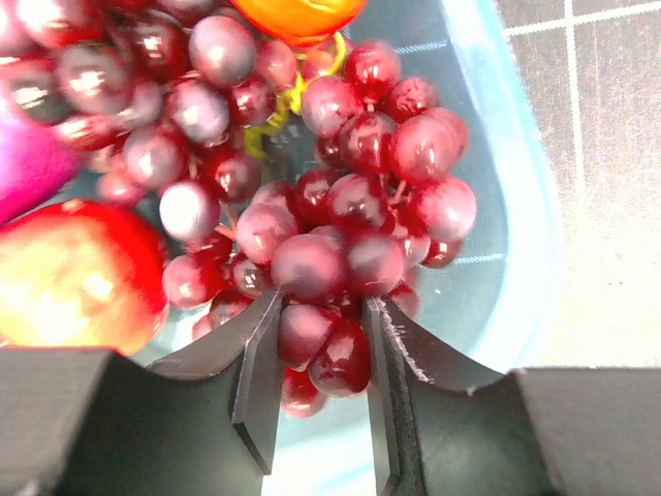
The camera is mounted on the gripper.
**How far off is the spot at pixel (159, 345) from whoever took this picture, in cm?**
Around 22.5 cm

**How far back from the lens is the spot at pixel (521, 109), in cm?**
Around 19.6 cm

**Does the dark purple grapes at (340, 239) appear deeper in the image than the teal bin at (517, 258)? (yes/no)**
No

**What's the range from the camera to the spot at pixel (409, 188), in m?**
Around 0.136 m

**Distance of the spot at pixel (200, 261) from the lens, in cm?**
Around 14.9 cm

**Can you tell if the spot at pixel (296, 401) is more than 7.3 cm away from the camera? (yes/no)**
Yes

